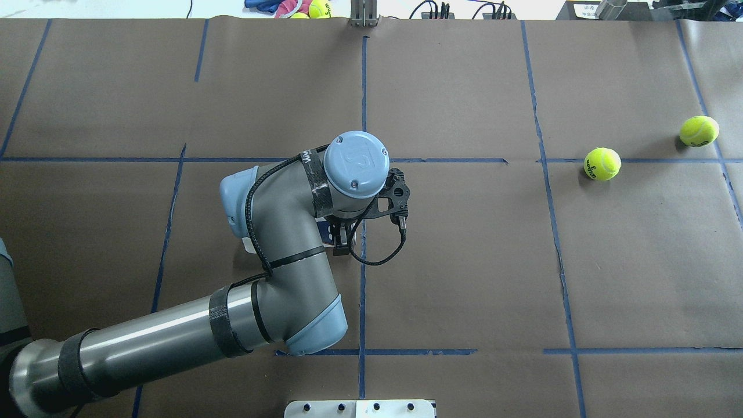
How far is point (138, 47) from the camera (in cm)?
99.9
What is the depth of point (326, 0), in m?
1.11
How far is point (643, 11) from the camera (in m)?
1.11
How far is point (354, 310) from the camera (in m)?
0.78
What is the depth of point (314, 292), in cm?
45.0
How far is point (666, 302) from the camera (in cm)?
79.3
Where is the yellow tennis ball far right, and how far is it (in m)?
(700, 130), 0.871 m
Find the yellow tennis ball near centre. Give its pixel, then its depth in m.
(600, 164), 0.836 m
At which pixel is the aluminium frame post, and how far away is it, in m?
(363, 13), 0.992 m
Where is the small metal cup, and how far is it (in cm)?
(606, 10), 108.0 cm
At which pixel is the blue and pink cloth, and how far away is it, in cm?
(283, 9), 116.6 cm
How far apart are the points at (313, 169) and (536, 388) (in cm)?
58.6
